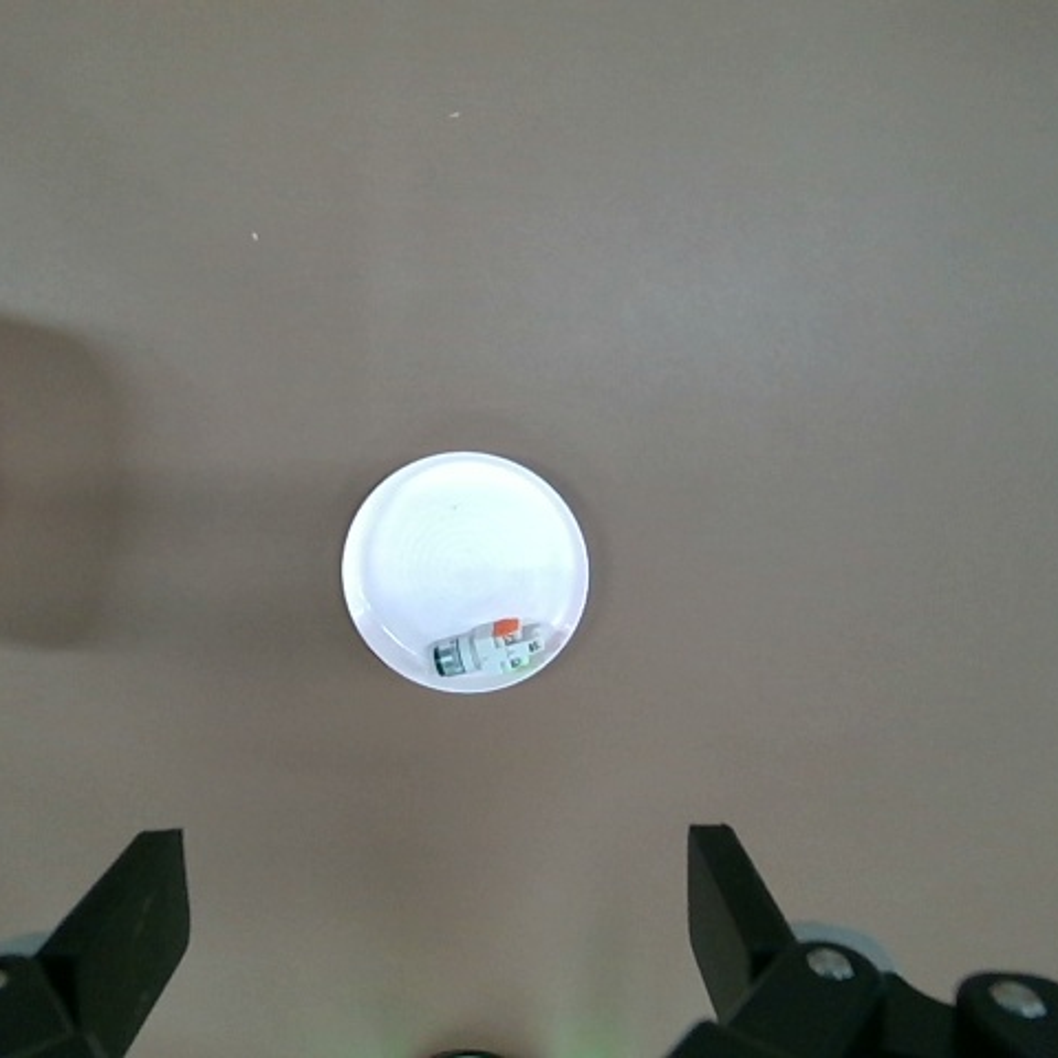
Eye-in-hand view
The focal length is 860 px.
Query: Tell me how wide the plate is.
Result: about 0.184 m
